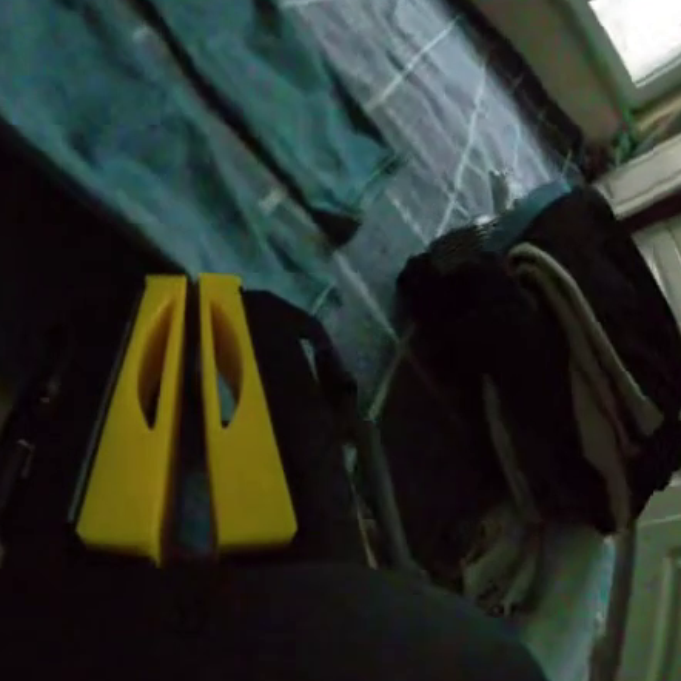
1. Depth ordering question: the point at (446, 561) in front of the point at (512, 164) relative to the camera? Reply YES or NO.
YES
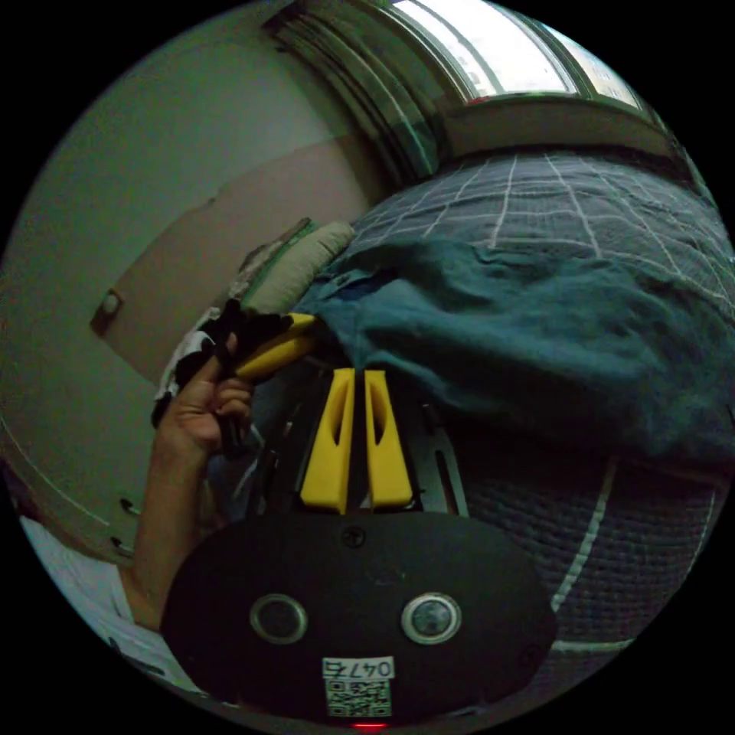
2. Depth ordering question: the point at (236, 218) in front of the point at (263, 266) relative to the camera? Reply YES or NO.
NO
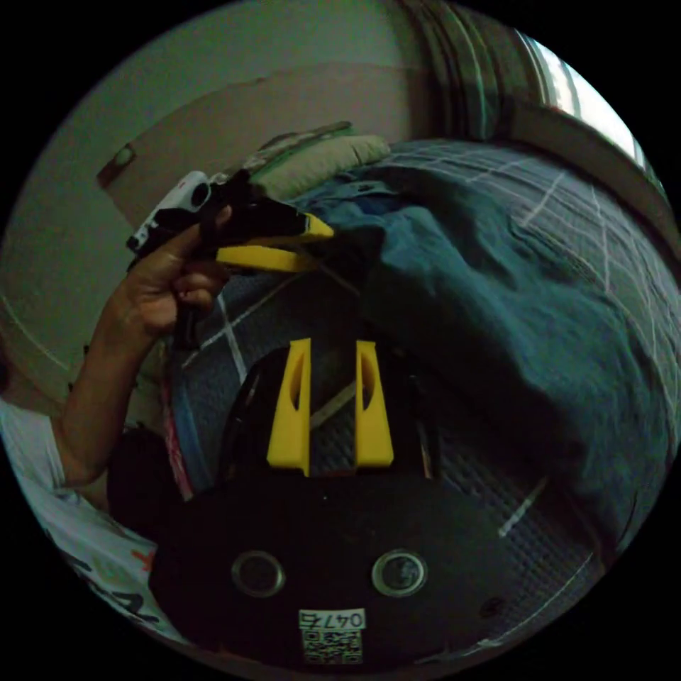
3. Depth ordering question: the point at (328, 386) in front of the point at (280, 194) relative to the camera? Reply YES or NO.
YES
